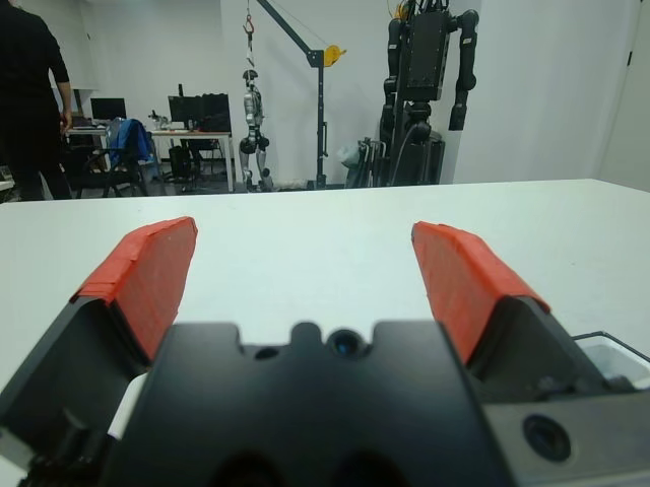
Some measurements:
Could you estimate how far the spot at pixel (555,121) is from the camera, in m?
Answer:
The depth of the spot at pixel (555,121) is 2.409 meters.
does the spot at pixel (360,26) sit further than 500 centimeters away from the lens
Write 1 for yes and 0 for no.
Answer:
0
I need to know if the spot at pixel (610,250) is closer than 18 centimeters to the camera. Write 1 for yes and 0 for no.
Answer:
0
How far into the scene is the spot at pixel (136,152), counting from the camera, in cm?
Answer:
The distance from the camera to the spot at pixel (136,152) is 243.3 centimeters.
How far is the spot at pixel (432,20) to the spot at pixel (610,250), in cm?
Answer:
The distance of the spot at pixel (432,20) from the spot at pixel (610,250) is about 180.5 centimeters.
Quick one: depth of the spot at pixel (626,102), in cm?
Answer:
The spot at pixel (626,102) appears at a camera distance of 229.2 centimeters.
